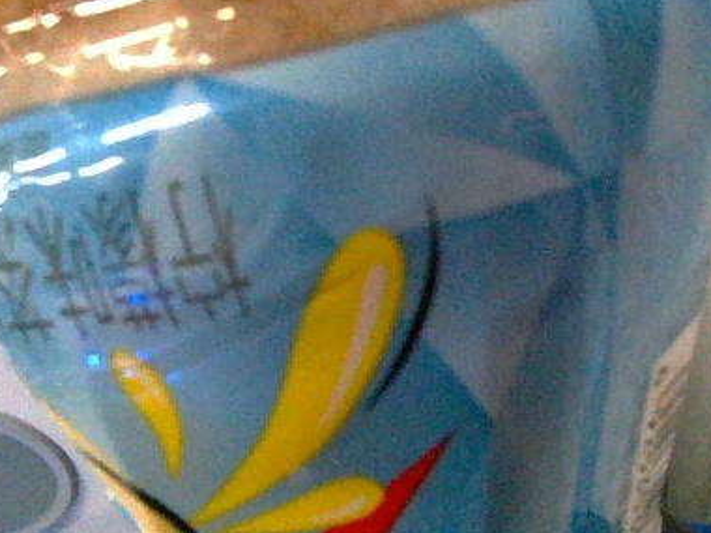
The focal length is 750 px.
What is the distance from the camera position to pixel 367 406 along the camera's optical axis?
2.28 inches

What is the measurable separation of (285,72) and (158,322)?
0.80 inches

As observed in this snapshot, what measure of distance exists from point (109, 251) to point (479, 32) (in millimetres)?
30

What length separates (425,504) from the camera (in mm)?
60

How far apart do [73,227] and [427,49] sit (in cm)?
2.8

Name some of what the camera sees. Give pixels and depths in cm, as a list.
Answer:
- drink (341,290): 5.5 cm

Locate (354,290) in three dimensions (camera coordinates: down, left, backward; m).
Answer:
(0.002, 0.000, -0.055)

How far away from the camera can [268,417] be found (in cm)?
5.8

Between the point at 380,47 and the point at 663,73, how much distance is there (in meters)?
0.023

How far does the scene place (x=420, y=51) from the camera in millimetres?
52

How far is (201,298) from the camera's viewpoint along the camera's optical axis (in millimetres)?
55

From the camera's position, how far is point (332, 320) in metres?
0.056

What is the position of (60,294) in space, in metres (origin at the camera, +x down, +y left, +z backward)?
(0.002, 0.022, -0.055)

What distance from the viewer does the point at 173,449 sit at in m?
0.060

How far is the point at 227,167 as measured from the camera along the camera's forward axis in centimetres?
5.2
